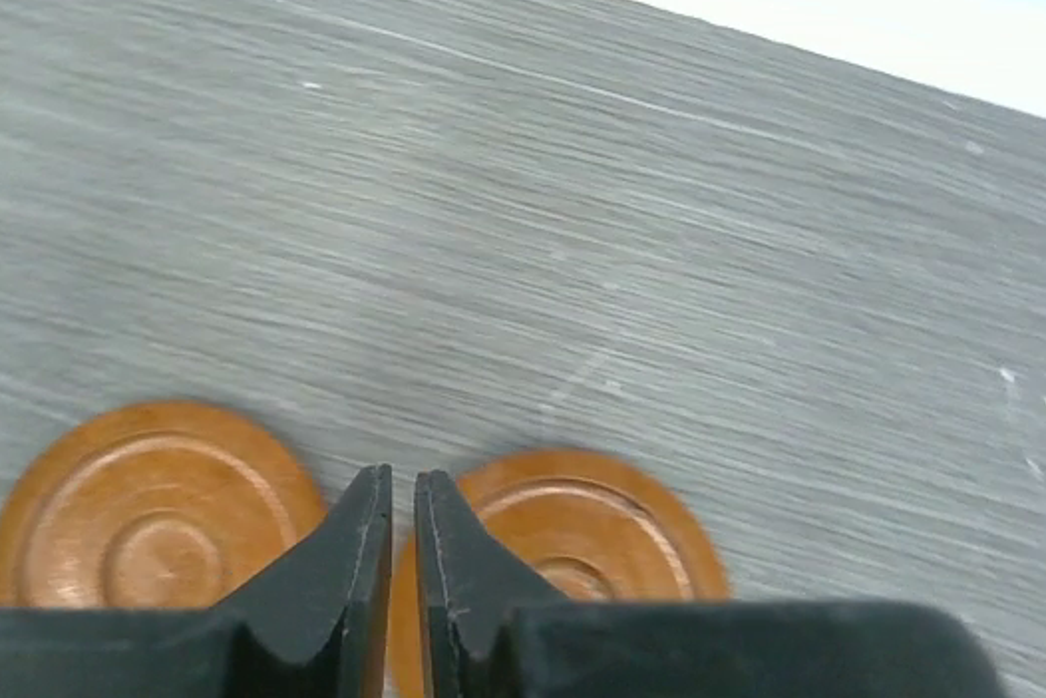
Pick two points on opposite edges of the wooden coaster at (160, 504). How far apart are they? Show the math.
Physical size ~ 9.9 cm
Edge pixels: (6, 505), (323, 505)
Size in pixels = 323 - 6 = 317 px
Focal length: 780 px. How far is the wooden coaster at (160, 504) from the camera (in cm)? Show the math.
Depth = focal length * physical size / size in pixels = 780 * 9.9 / 317 = 24.4 cm
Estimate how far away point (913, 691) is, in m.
0.03
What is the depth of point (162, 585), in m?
0.24
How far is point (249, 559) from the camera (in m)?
0.24
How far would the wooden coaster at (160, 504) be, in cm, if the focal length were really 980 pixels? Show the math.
Depth = focal length * physical size / size in pixels = 980 * 9.9 / 317 = 30.6 cm
